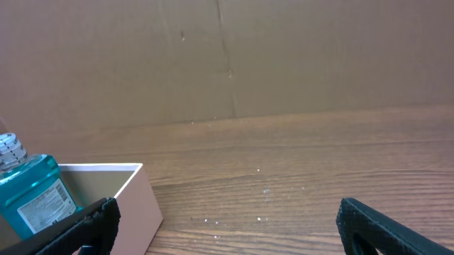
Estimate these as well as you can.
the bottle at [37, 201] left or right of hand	left
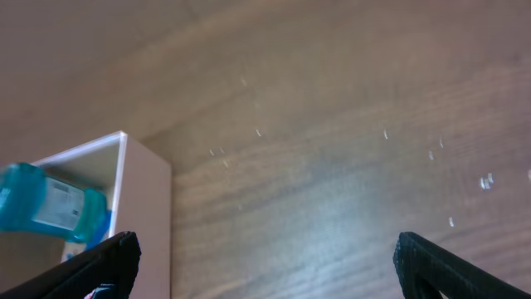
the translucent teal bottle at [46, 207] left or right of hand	left
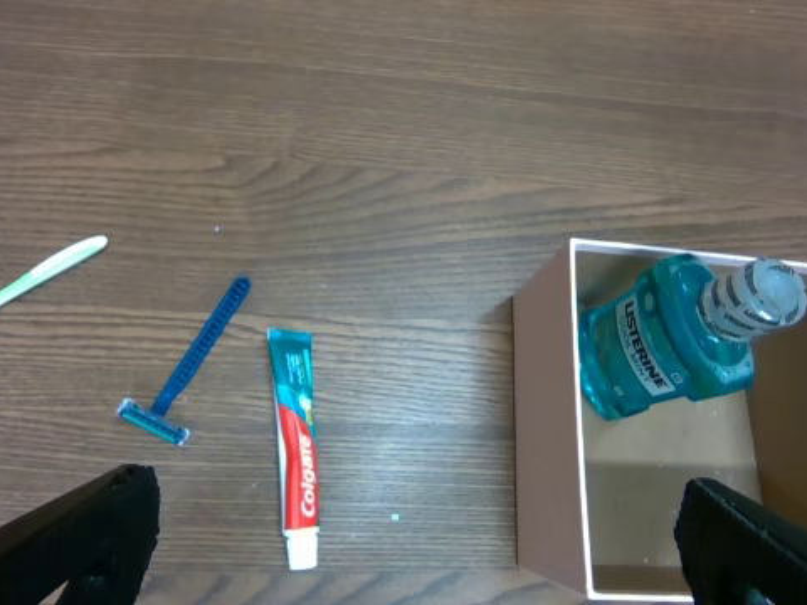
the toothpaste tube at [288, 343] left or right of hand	left
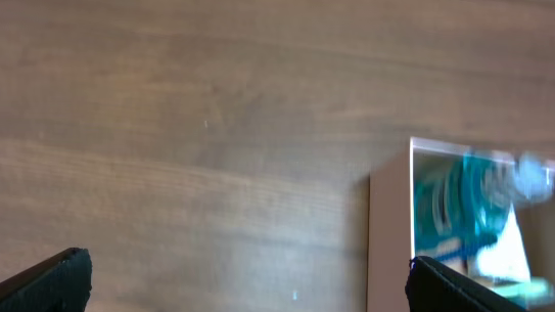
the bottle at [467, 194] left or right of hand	right
